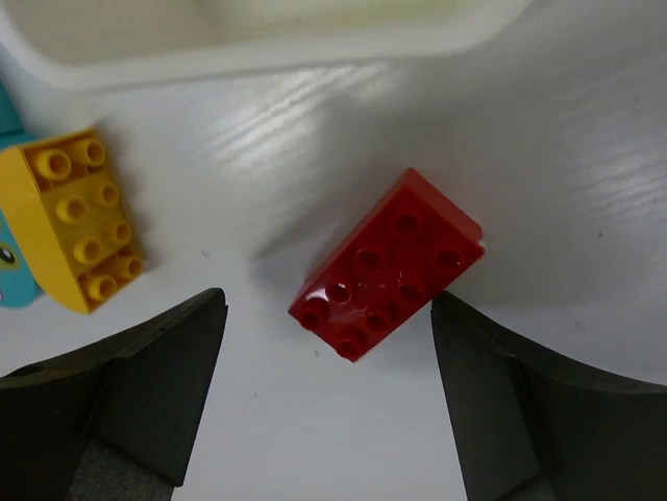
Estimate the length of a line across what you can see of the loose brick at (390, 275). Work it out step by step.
Real size ≈ 3.1 cm
Edges: (348, 237), (423, 305)
Size in the image = √((423 - 348)² + (305 - 237)²) = 101 px
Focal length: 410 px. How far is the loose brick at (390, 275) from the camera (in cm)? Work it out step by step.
Depth = focal length × real size / size in the image = 410 × 3.1 / 101 = 12.6 cm
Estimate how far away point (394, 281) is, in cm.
12.5
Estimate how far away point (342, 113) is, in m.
0.128
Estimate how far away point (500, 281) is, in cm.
14.0
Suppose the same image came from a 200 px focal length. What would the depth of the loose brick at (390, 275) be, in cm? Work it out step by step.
Depth = focal length × real size / size in the image = 200 × 3.1 / 101 = 6.1 cm
